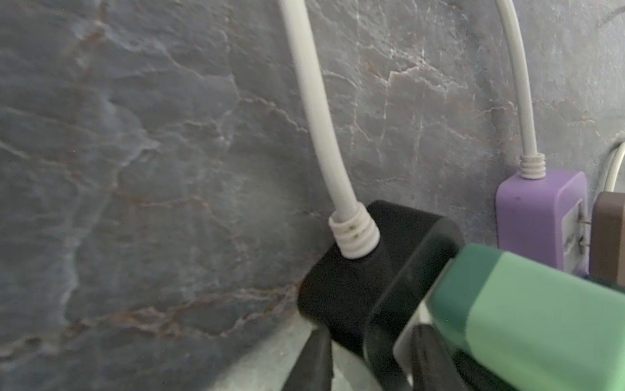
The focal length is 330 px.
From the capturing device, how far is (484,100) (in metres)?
0.159

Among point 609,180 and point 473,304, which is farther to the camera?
point 609,180

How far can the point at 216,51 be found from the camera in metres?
0.089

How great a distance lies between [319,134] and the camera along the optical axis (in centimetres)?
9.5

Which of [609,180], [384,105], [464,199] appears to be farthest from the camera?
[609,180]

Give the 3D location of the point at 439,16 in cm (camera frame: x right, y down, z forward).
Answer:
(5.6, -7.3, 13.3)

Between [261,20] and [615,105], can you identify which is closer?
[261,20]

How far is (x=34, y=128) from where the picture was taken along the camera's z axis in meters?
0.074

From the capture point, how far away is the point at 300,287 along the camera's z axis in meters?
0.112

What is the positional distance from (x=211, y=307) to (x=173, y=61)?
6.0 cm

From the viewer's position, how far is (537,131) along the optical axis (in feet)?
0.643

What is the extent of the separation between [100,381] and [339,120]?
3.43 inches

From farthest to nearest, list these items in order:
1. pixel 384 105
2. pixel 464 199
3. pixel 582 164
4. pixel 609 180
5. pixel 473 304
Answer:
pixel 609 180, pixel 582 164, pixel 464 199, pixel 384 105, pixel 473 304

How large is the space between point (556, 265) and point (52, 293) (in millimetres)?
192

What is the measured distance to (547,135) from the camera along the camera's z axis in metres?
0.205

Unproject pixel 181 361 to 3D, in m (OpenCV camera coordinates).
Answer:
(-0.032, 0.038, 0.096)

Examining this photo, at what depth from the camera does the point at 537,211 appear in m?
0.155

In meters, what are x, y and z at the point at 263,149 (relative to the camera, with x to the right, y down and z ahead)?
(-0.013, -0.013, 0.099)

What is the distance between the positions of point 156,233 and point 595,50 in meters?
0.346

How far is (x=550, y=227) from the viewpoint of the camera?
152 millimetres

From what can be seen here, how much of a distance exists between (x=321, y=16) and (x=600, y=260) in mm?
181

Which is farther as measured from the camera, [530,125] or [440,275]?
[530,125]

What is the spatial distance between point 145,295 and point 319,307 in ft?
0.146
